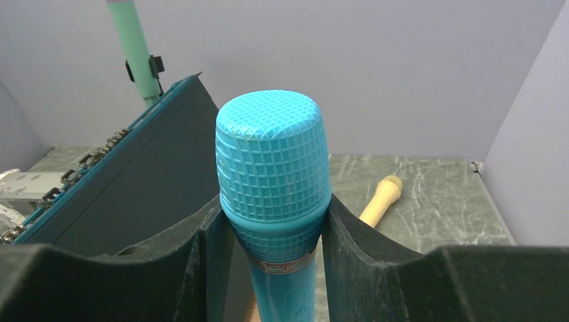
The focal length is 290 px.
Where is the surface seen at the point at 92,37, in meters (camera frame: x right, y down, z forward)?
(-0.427, -0.264, 0.623)

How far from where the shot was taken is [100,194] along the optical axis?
0.908 ft

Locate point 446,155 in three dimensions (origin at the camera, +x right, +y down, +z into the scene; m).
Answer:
(0.377, -0.011, 0.696)

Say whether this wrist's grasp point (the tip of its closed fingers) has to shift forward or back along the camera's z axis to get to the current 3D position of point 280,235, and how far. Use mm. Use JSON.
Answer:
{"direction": "back", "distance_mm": 45}

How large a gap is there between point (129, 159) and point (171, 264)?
28.5 cm

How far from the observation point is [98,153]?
0.300 metres

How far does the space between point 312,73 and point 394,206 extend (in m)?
0.326

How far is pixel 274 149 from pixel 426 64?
58.0 cm

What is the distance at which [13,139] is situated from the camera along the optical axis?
2.492 feet

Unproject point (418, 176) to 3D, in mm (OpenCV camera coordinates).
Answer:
(292, 39, 658)

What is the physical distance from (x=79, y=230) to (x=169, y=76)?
1.591 feet

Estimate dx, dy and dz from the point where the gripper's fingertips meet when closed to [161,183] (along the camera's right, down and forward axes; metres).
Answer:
(-0.145, 0.009, 0.192)

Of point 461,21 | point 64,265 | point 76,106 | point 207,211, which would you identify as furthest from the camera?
point 76,106

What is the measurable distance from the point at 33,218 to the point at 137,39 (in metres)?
0.277

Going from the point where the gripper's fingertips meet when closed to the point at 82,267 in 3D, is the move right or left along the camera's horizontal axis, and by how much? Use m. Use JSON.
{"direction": "left", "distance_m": 0.025}

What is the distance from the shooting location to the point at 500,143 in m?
0.629

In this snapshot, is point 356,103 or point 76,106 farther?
point 76,106

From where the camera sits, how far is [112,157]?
29.6 centimetres

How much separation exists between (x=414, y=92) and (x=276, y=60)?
11.67 inches

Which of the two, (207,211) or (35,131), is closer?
(207,211)

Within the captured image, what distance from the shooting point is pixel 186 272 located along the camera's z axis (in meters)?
0.076

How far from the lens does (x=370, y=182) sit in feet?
2.138

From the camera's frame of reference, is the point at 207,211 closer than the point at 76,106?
Yes

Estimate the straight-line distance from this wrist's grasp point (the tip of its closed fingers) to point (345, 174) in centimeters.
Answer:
54.4

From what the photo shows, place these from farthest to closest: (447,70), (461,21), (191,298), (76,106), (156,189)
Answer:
(76,106) > (447,70) > (461,21) > (156,189) > (191,298)

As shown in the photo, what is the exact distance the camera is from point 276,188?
0.095 m

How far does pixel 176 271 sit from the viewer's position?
7.0 centimetres
